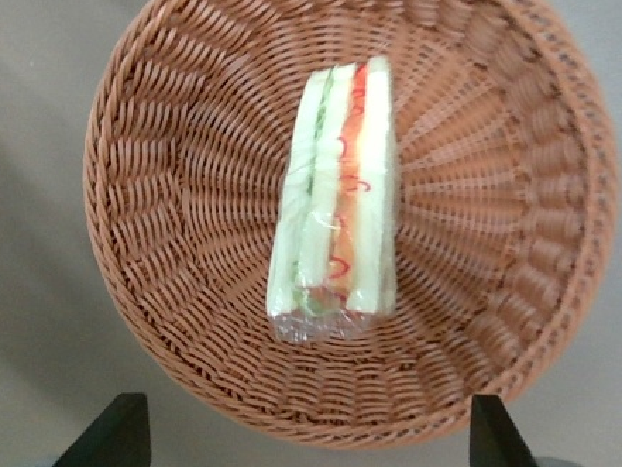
How far away does the sandwich at x=333, y=205 sit from the point where this was shot?
About 24.6 cm.
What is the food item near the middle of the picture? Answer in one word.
Sandwich
Estimate the camera's range to pixel x=279, y=186.
About 33.8 cm.
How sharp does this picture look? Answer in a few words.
Somewhat soft and blurry
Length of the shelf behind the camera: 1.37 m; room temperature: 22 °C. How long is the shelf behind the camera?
The shelf behind the camera is 1.37 m long.
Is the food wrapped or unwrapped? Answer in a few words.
Wrapped in clear plastic
